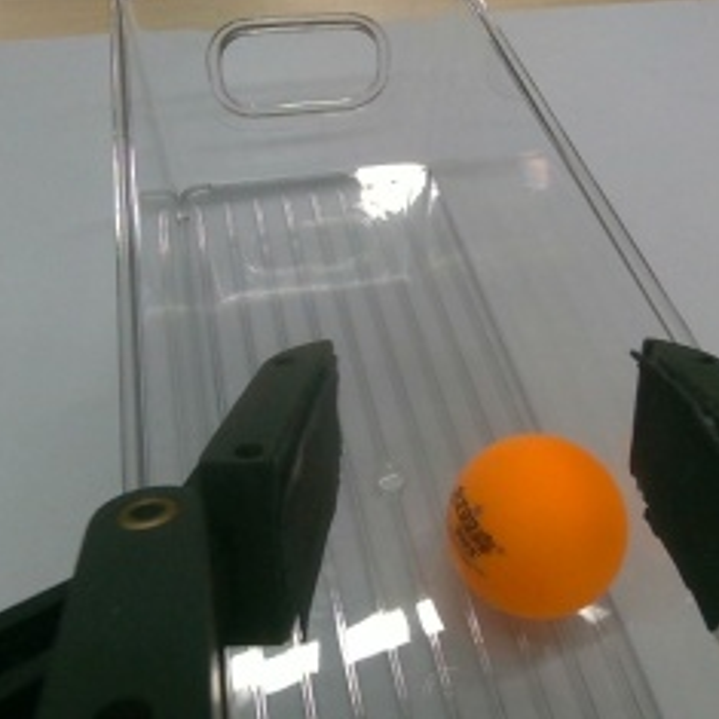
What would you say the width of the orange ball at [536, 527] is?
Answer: 3.9 centimeters
